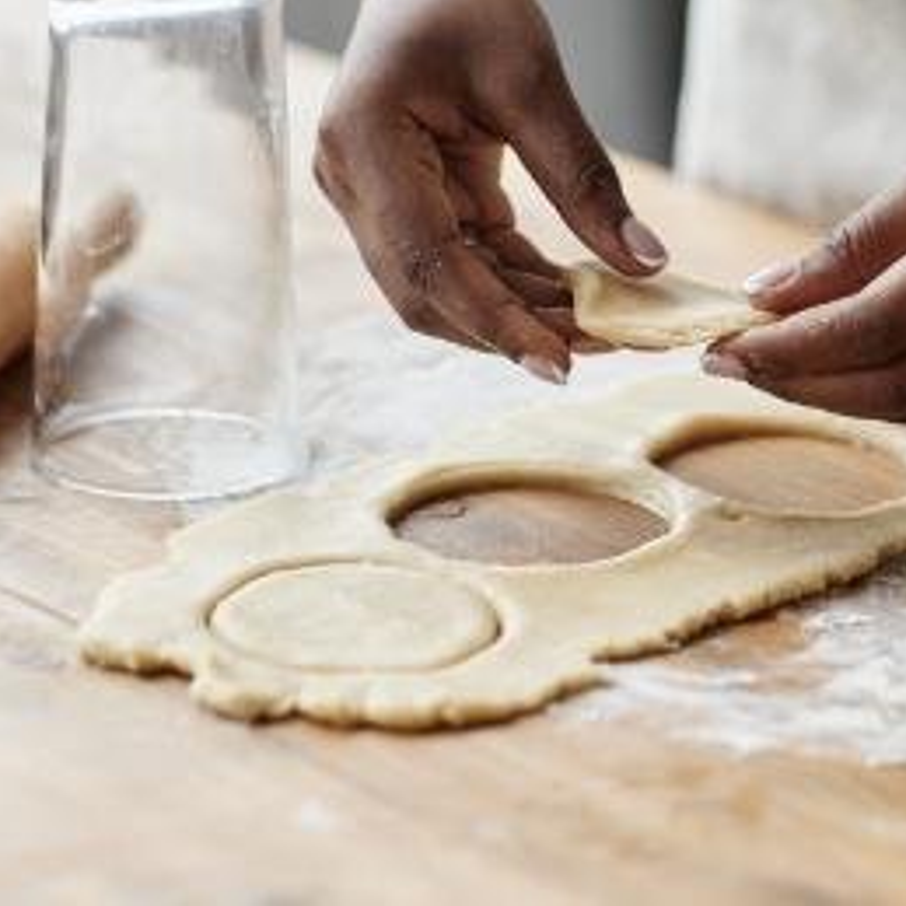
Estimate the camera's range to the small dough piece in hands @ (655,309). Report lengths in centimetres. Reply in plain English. I'd say 111.7 cm.
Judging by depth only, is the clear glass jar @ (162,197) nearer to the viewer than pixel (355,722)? Nope
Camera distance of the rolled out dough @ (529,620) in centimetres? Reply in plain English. Approximately 104.1 cm.
